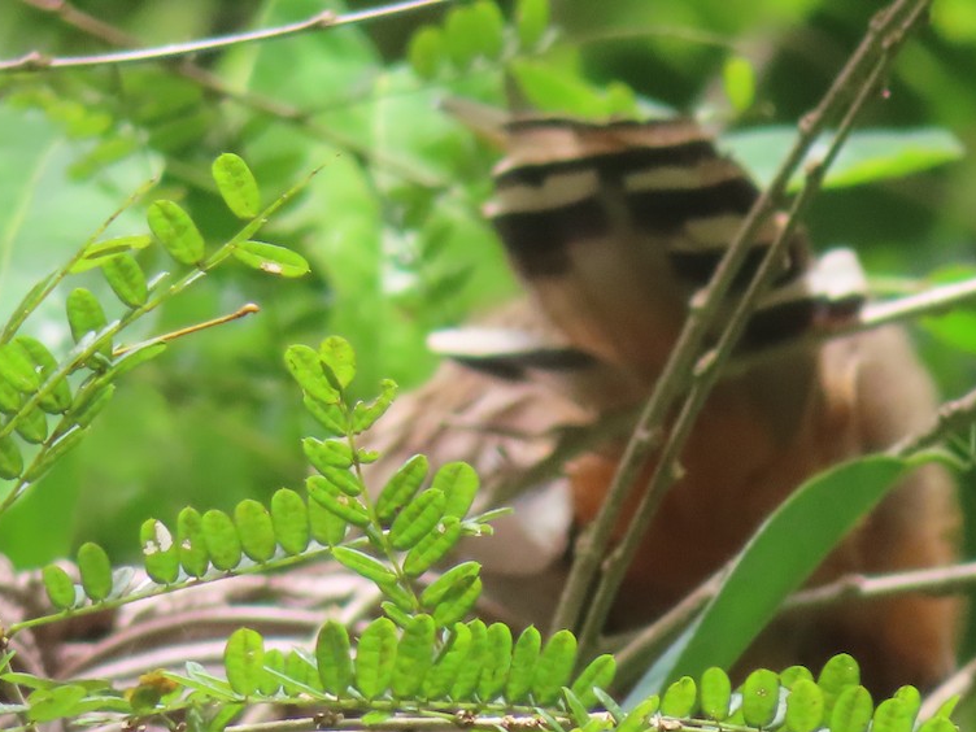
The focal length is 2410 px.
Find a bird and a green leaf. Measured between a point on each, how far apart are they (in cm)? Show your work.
Bird: pixel (610, 356), depth ≈ 61.3 cm
Green leaf: pixel (853, 157), depth ≈ 70.1 cm
Offset across the image ≈ 9.6 cm
Depth offset = 70.1 - 61.3 = 8.8 cm
Straight-line distance = √(offset across the image² + depth offset²) = √(9.6² + 8.8²) = 13.0 cm
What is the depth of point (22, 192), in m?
0.650
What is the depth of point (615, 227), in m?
0.568
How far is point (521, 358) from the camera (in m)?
0.609
